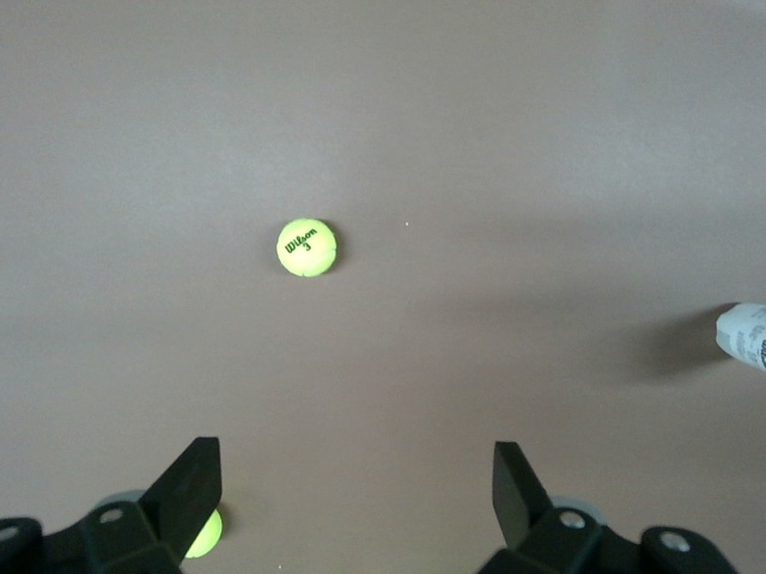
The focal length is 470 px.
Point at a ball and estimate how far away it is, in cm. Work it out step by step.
Pixel: (306, 248)
Edge pixels: (277, 248), (336, 248)
Span in the image = 336 - 277 = 59 px
Physical span ~ 6.8 cm
Distance from the camera = focal length * physical span / span in the image = 470 * 6.8 / 59 = 54.2 cm
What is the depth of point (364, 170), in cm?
56.5
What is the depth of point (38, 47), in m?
0.543
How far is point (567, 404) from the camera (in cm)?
61.9
